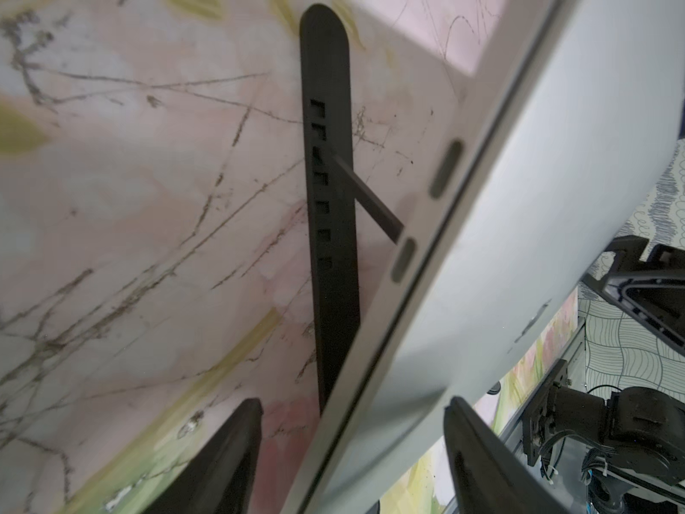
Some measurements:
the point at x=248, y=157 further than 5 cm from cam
yes
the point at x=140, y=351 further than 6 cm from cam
yes
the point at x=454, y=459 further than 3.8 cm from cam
yes
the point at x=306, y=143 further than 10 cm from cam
yes
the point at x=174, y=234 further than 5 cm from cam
yes
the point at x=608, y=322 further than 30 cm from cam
yes
